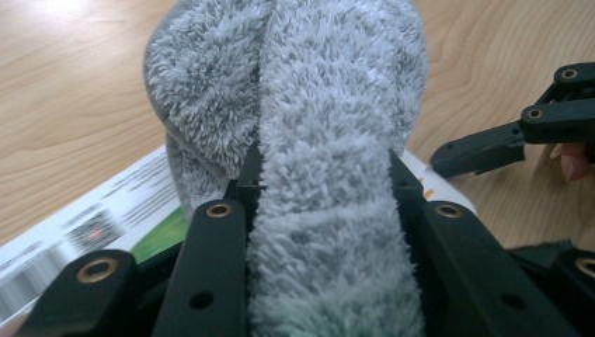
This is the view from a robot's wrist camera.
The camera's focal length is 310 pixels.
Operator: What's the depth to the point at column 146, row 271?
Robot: approximately 2.7 in
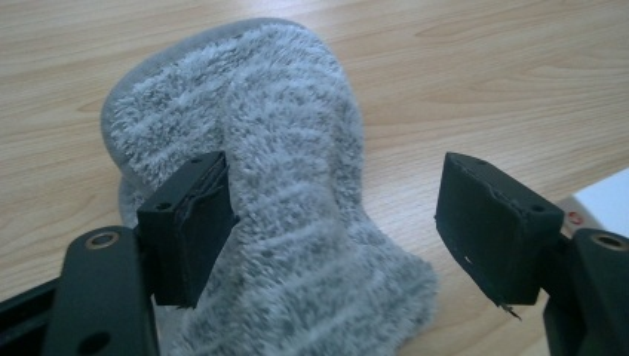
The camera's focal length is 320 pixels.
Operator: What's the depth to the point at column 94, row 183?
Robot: approximately 6.4 in
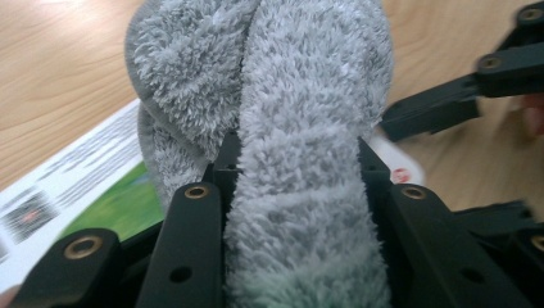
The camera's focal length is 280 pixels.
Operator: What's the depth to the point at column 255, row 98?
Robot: approximately 3.4 in
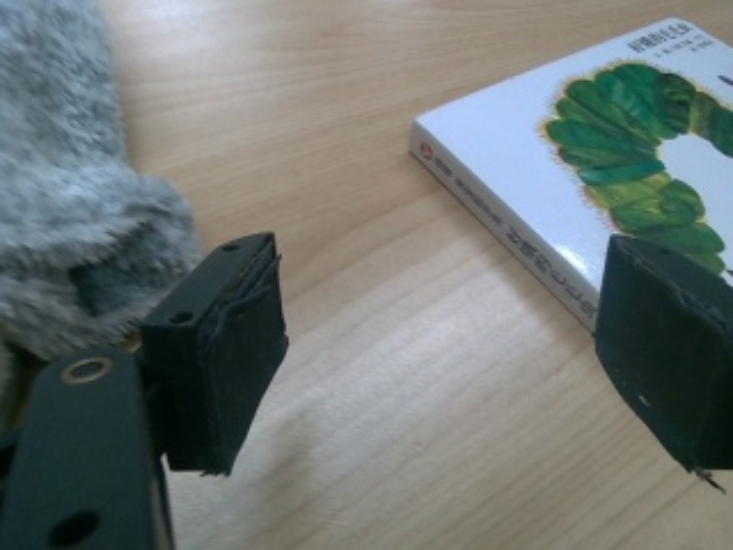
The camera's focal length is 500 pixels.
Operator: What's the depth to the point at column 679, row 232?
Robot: approximately 6.1 in
